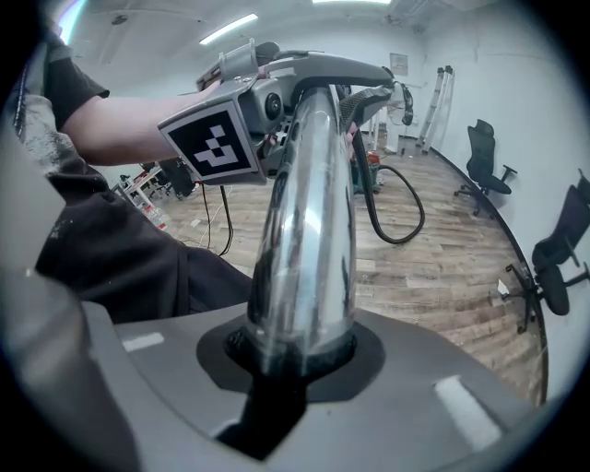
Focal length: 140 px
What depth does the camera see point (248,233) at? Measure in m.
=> That's 1.296 metres.
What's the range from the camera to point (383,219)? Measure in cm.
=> That's 111.5 centimetres.
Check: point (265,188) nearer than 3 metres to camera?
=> Yes.
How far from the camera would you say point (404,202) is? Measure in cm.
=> Roughly 120.7 centimetres from the viewpoint.
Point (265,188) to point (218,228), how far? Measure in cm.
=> Somewhere around 79.4 centimetres.
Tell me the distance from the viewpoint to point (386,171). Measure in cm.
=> Depth: 165.5 centimetres.
